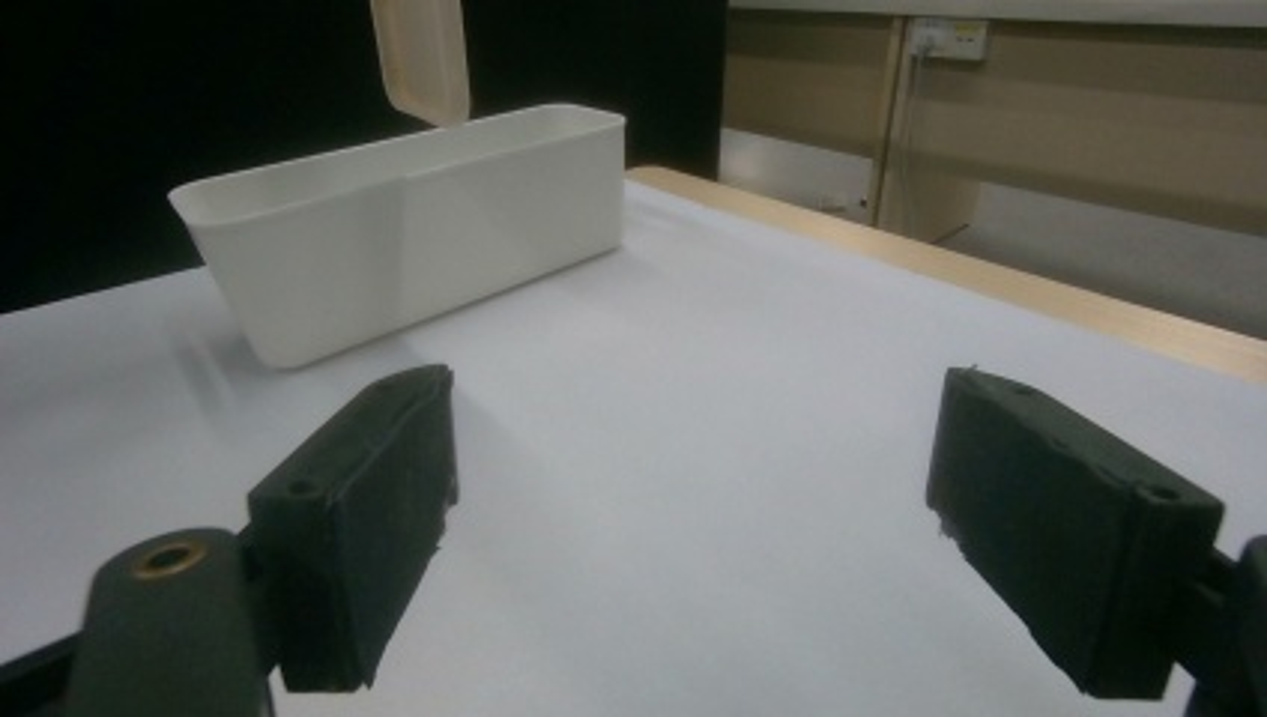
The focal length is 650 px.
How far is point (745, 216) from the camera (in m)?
0.58
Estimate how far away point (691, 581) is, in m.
0.24
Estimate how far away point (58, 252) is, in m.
0.69
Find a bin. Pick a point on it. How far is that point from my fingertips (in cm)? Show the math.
Where the fingertips would meet: at (683, 397), depth ≈ 11.2 cm
Bin: at (404, 225), depth ≈ 38.2 cm
Forward = object depth − fingertip depth = 38.2 − 11.2 = 27.0 cm
Right of the fingertips ≈ -14.2 cm
Down from the fingertips ≈ -8.5 cm
Straight-line distance = √(forward² + right² + down²) = √(27.0² + (-14.2)² + (-8.5)²) = 31.7 cm
